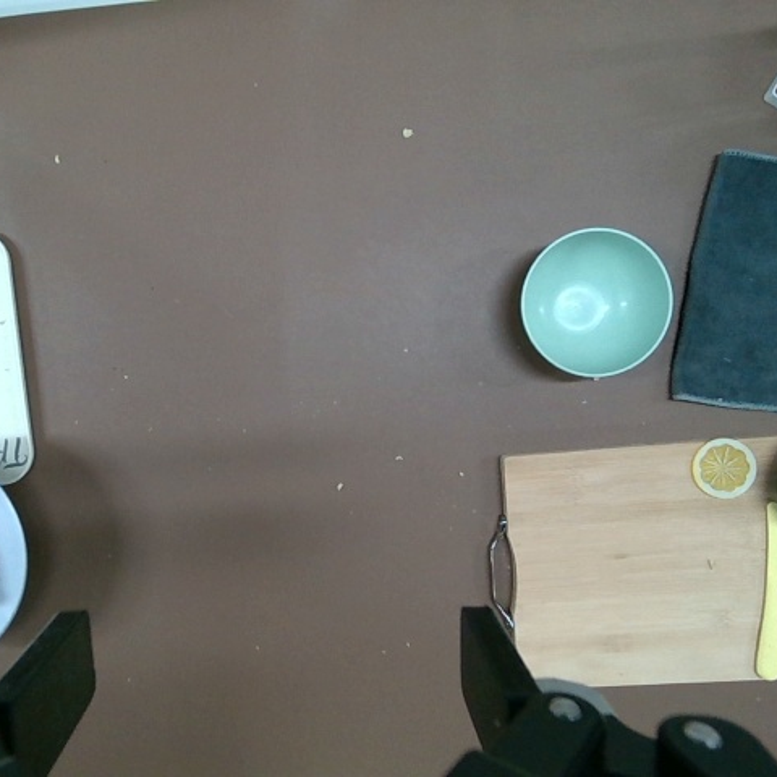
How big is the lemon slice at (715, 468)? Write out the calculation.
Real size ≈ 6.0 cm
Edge pixels: (692, 468), (756, 468)
Apparent size = 756 − 692 = 64 px
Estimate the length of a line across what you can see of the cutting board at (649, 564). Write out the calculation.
Real size ≈ 23.6 cm
Edge pixels: (517, 572), (765, 558)
Apparent size = √((765 − 517)² + (572 − 558)²) = 248 px
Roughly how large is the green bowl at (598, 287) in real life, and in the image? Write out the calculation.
Real size ≈ 13.1 cm
Edge pixels: (543, 355), (649, 249)
Apparent size = √((649 − 543)² + (355 − 249)²) = 150 px
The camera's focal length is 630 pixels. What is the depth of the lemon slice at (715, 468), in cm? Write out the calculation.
Depth = focal length × real size / apparent size = 630 × 6.0 / 64 = 59.1 cm
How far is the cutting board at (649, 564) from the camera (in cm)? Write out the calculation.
Depth = focal length × real size / apparent size = 630 × 23.6 / 248 = 60.0 cm
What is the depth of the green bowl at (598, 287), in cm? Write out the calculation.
Depth = focal length × real size / apparent size = 630 × 13.1 / 150 = 55.0 cm
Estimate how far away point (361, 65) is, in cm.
61.6
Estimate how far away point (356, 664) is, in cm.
64.8
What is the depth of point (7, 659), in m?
0.676
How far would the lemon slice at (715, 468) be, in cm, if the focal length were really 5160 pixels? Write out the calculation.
Depth = focal length × real size / apparent size = 5160 × 6.0 / 64 = 483.8 cm
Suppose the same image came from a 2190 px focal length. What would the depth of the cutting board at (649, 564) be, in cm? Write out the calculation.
Depth = focal length × real size / apparent size = 2190 × 23.6 / 248 = 208.4 cm
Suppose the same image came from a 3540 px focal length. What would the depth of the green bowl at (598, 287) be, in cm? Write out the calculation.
Depth = focal length × real size / apparent size = 3540 × 13.1 / 150 = 309.2 cm
